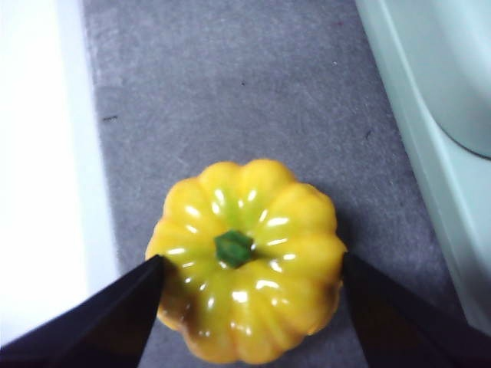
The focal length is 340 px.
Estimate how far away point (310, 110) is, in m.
0.181
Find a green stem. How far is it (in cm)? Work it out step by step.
Location: (234, 247)
Edges: (232, 230), (236, 268)
Apparent span = √((236 − 232)² + (268 − 230)²) = 38 px
True span ≈ 1.2 cm
Depth = focal length × true span / apparent span = 340 × 1.2 / 38 = 10.7 cm
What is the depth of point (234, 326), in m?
0.108
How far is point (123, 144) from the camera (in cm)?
18.8
